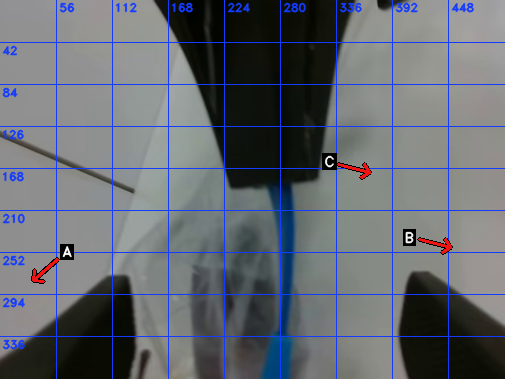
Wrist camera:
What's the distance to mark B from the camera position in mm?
191 mm
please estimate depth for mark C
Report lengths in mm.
247 mm
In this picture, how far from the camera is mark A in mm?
436 mm
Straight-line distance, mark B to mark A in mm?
426 mm
